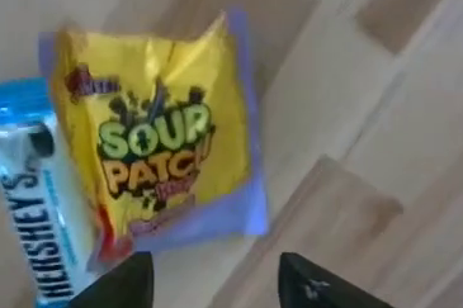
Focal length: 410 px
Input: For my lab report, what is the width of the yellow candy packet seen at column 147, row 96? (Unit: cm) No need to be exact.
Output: I'd say 6 cm.
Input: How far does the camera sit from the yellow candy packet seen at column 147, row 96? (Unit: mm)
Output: Estimated at 115 mm.
